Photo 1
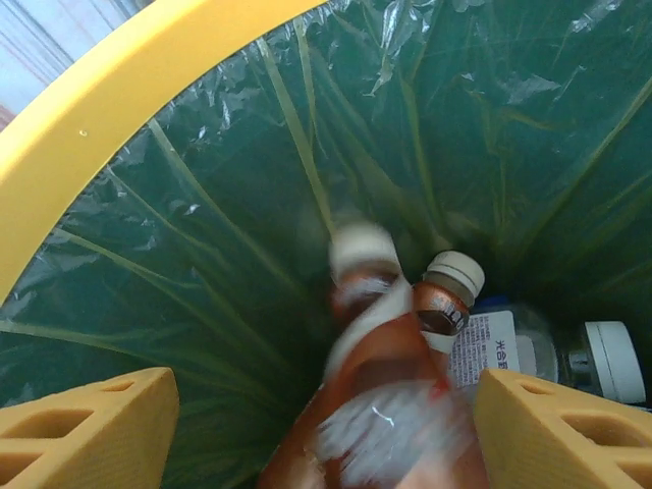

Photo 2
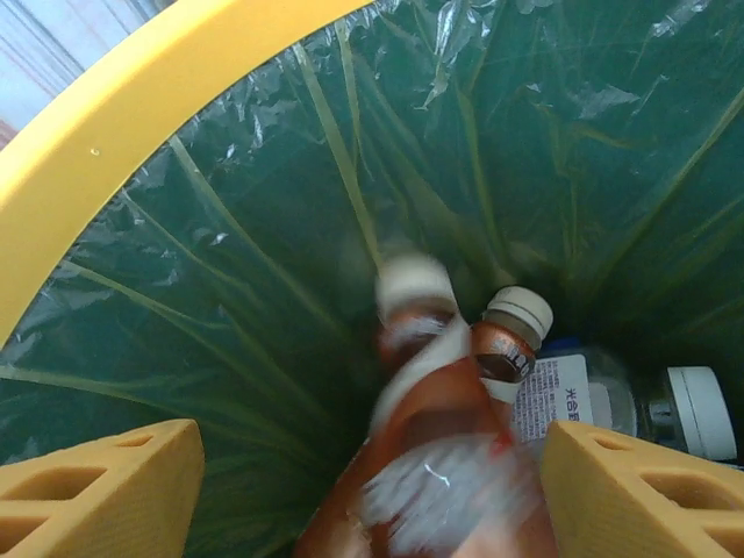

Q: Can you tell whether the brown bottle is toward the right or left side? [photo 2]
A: Right.
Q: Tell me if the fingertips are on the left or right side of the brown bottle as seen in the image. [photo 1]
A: Left.
